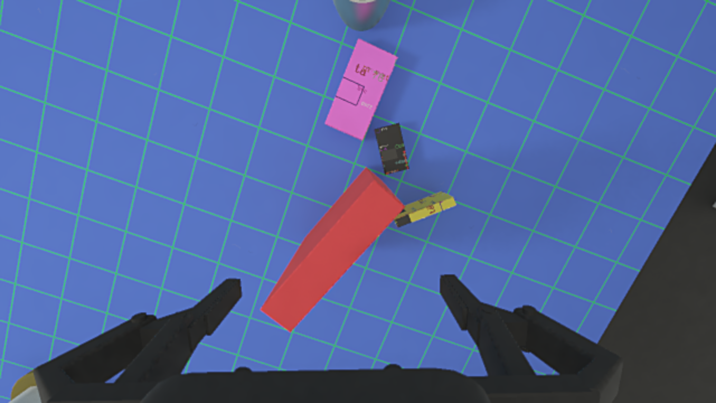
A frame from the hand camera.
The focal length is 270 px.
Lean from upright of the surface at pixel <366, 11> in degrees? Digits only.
2

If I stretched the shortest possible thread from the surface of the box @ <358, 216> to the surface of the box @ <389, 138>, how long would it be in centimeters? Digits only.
0.8

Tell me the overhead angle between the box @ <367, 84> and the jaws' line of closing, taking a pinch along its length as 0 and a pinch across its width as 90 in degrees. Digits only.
66

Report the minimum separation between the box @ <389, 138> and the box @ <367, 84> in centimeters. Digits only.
0.7

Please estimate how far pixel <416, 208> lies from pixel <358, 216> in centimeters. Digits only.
13.9

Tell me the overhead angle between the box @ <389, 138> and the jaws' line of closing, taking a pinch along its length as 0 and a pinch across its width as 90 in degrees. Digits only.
77

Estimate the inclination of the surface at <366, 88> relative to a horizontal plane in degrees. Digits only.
0

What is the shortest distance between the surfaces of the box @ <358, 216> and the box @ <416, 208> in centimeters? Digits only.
3.1

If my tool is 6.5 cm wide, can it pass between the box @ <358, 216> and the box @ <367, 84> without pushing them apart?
No

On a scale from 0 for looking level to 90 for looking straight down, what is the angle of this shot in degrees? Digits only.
80

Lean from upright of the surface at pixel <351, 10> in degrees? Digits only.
2

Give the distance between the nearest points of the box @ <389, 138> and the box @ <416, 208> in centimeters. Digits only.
4.0

